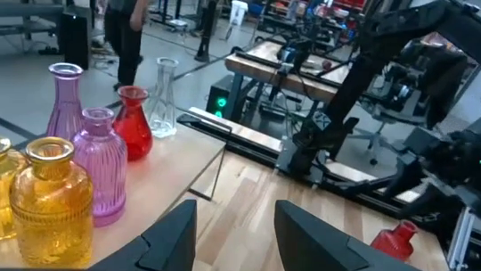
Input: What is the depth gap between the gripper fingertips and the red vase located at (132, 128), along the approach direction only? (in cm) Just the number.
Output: 31.8
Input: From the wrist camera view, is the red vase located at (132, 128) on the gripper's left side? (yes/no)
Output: yes
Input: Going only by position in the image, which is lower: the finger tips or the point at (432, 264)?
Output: the point at (432, 264)
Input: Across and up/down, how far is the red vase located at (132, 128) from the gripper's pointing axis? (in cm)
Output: left by 13.1, down by 4.2
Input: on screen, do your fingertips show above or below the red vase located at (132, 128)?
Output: below
